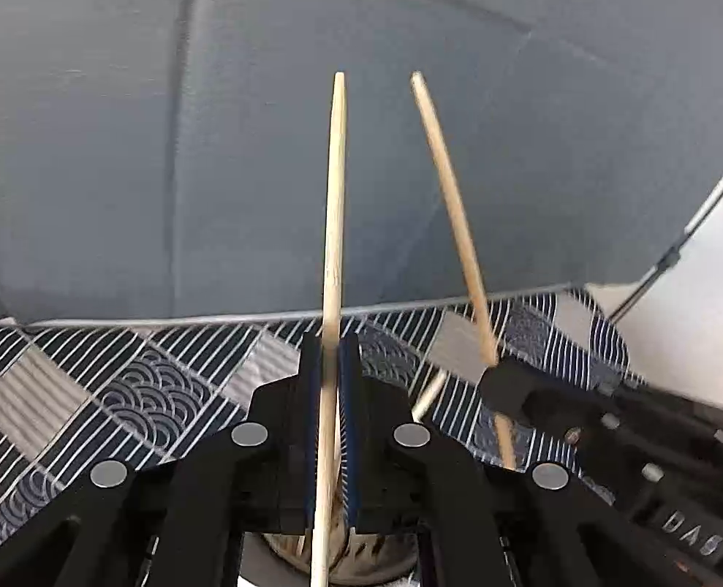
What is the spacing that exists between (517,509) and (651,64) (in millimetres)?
396

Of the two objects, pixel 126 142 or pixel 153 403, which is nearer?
pixel 126 142

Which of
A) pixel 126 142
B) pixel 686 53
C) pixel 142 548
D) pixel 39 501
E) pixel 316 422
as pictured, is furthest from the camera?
pixel 686 53

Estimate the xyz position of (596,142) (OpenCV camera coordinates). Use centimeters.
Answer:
(21.9, -13.0, 35.7)

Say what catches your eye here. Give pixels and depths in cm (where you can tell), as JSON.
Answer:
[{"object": "wooden chopstick", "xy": [335, 199]}, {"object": "grey-blue padded backrest", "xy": [181, 89], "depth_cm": 20.0}, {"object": "holder", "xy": [364, 557]}]

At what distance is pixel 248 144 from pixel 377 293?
22.9 centimetres

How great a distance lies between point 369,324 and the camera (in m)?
0.455

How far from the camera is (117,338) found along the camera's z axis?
345mm

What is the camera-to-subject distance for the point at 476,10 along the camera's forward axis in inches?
8.51

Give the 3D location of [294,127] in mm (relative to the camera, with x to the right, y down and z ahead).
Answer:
(-38, -96, 247)

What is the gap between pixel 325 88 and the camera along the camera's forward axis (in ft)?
0.759

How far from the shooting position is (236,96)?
216mm

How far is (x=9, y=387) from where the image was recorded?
275 mm

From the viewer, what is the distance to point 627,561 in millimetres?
52

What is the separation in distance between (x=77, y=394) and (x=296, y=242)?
0.714ft

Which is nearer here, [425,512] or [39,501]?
[425,512]

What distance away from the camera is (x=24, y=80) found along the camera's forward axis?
15.9 centimetres

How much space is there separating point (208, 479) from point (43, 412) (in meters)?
0.311
